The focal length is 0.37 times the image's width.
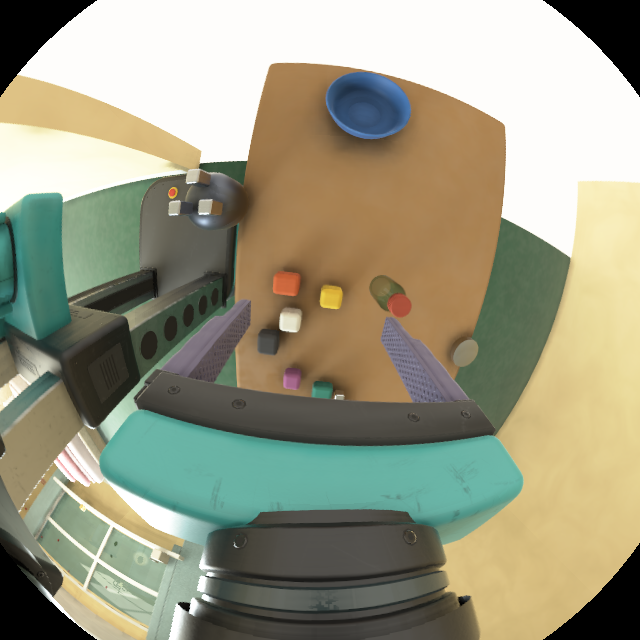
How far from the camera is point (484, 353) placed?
4.174 feet

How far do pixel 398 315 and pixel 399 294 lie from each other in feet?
0.073

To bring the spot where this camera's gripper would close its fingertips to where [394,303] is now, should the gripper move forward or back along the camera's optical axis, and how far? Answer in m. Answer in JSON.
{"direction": "forward", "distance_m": 0.026}

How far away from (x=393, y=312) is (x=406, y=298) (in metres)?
0.020

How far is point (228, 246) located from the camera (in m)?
0.803

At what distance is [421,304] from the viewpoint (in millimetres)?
328

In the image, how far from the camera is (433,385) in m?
0.113

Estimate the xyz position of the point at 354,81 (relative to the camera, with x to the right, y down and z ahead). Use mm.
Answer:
(44, -303, 186)

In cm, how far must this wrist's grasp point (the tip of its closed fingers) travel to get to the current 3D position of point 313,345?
15.0

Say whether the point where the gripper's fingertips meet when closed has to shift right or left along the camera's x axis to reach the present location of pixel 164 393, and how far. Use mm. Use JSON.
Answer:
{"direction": "left", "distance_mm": 50}

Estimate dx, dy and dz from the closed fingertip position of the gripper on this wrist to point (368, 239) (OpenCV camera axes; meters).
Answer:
(0.066, -0.108, 0.087)

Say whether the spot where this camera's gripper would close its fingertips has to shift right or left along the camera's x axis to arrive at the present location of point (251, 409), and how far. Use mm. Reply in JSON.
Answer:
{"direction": "left", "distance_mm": 19}

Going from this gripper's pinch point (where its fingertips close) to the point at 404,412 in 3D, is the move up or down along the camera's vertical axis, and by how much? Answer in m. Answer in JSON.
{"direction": "down", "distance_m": 0.032}

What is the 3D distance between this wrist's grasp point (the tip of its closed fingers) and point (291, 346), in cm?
15.6

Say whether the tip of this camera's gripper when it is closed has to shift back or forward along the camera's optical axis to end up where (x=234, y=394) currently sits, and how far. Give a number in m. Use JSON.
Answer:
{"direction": "back", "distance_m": 0.136}

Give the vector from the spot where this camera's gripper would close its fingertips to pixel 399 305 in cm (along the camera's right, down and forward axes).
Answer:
(8.5, -1.6, 2.6)

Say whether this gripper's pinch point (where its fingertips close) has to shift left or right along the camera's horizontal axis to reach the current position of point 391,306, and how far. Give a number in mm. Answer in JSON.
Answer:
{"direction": "right", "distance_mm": 76}

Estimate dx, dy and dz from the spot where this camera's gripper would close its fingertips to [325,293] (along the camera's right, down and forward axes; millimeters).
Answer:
(9, -34, 85)

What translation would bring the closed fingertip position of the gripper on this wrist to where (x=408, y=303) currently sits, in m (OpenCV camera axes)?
(0.095, -0.018, 0.026)

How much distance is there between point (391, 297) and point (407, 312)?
23 mm
